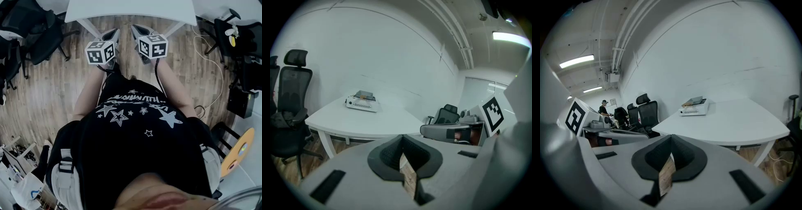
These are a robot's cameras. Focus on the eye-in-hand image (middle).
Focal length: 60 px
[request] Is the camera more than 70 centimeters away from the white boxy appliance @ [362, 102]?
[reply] no
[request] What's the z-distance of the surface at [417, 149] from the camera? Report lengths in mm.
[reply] 68 millimeters
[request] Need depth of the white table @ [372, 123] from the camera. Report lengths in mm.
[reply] 380 millimeters
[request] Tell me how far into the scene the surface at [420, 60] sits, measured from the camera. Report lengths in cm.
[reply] 92.6 centimeters
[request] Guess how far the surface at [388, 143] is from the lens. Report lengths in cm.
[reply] 7.2 centimeters
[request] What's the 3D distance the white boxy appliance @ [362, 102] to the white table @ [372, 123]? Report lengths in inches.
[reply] 8.2 inches
